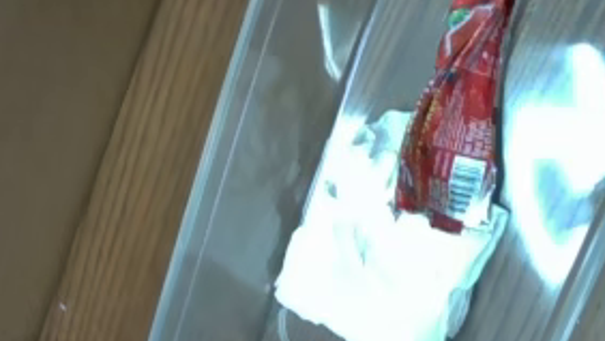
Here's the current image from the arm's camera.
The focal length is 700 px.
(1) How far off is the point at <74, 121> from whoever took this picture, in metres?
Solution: 0.475 m
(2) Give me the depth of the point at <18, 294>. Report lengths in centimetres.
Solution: 51.5 cm
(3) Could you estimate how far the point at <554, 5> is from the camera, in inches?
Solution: 13.8 in
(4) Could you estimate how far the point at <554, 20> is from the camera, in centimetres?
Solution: 35.1 cm
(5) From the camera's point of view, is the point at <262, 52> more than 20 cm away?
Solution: Yep
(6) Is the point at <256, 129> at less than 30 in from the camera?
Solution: Yep
